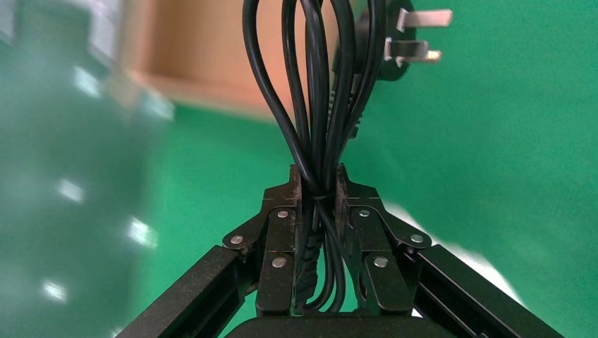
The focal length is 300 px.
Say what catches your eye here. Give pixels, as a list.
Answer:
- bundled power cord [321,91]

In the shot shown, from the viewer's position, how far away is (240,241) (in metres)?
0.105
